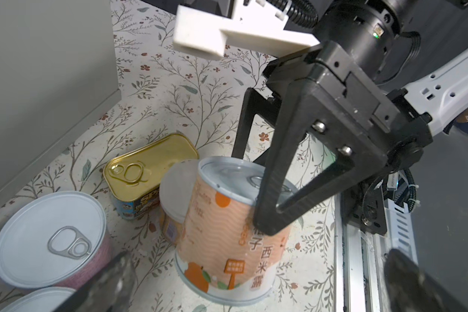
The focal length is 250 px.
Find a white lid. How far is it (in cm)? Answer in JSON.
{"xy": [64, 218], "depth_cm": 22.2}
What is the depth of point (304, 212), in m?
0.14
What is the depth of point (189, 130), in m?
0.40
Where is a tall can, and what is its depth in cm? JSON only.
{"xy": [228, 256], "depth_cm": 14.7}
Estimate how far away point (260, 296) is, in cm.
15.8
